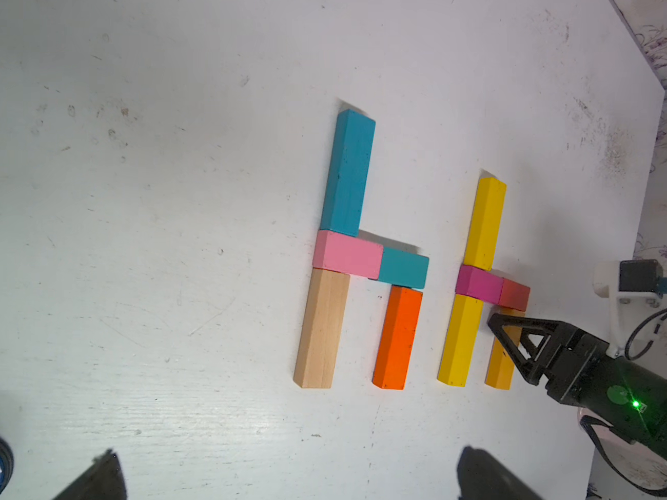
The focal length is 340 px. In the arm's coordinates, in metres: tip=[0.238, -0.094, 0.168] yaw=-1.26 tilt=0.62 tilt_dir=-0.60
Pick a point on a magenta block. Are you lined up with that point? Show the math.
Magenta block: pixel (478, 284)
Spot straight below the gripper: (182, 331)
Error right in the picture ≈ 0.303 m
Error up in the picture ≈ 0.012 m
Picture right, in the arm's axes = (cos(yaw), sin(yaw)) = (cos(-1.26), sin(-1.26)) = (0.306, -0.952)
Picture up, in the arm's axes = (-sin(yaw), cos(yaw)) = (0.952, 0.306)
Move = error right · picture right + error up · picture up = 0.303 · (0.306, -0.952) + 0.012 · (0.952, 0.306) = (0.104, -0.285) m
New position = tip + move = (0.238, -0.094) + (0.104, -0.285) = (0.342, -0.379) m
Distance to move = √(0.104² + (-0.285)²) = 0.303 m
Lined up (within 0.02 m)? 0.303 ≥ 0.02, so no
